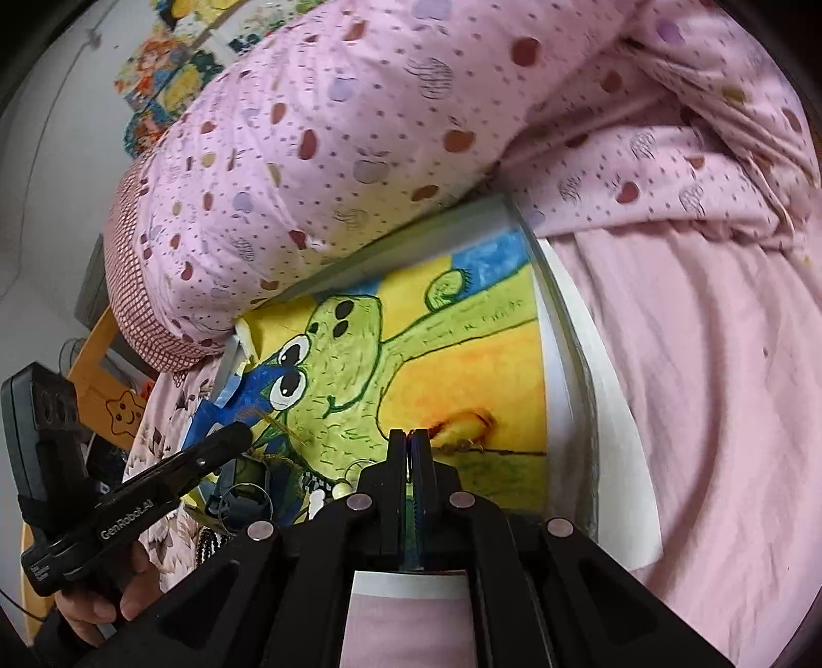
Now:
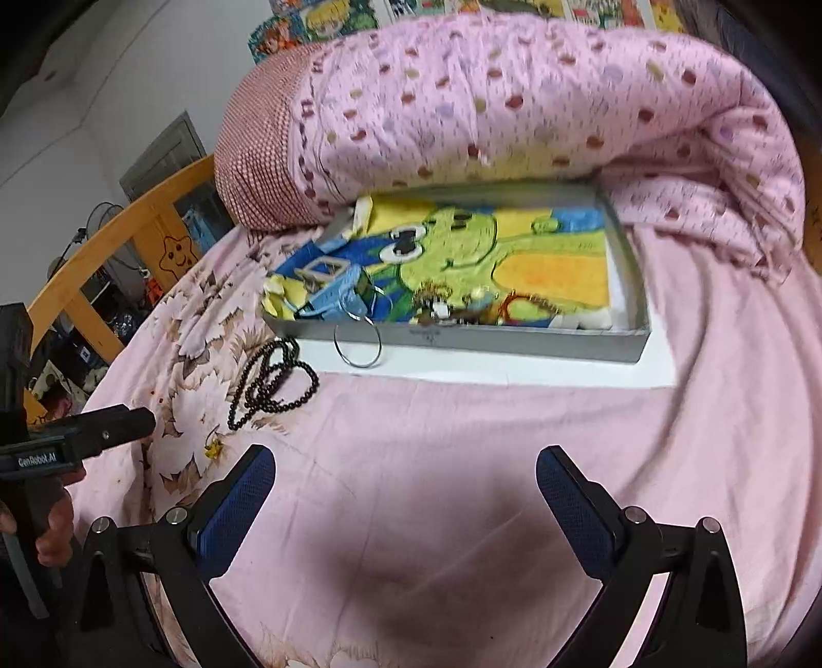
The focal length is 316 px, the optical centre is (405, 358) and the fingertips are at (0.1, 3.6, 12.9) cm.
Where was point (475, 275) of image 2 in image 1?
[359, 420]
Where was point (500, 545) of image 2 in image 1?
out of view
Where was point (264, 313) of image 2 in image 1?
[186, 508]
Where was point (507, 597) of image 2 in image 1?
out of view
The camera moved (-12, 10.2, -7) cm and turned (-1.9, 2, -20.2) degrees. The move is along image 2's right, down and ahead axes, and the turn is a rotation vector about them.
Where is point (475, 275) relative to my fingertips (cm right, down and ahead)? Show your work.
In image 1: (359, 420)
Lens distortion: small
Corrected for the turn = (359, 420) rotated by (1.9, -2, 20.2) degrees = (331, 388)
Parallax in x = 331 − 475 = -144 px
Pixels from centre = 331 − 405 = -74 px
Depth = (focal length × move right − pixels from centre × move ahead) / parallax = (316 × (-12) − (-74) × (-7)) / (-144) = (-3792 − 518) / (-144) = -4310 / (-144) = 29.9 cm
Right of the camera ≈ 6.9 cm
Down from the camera ≈ -8.2 cm
From the fingertips = (right, down, depth) − fingertips = (6.9, -8.2, 29.9) − (0.1, 3.6, 12.9) = (6.8, -11.8, 17.0) cm
Between the fingers? no
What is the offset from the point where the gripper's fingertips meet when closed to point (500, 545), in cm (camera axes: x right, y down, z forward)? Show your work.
In image 1: out of view, so can't triangulate
Depth ≈ 14.1 cm
Right of the camera ≈ 5.0 cm
Down from the camera ≈ 9.9 cm
From the fingertips = (right, down, depth) − fingertips = (5.0, 9.9, 14.1) − (0.1, 3.6, 12.9) = (4.9, 6.3, 1.2) cm
Between the fingers? no
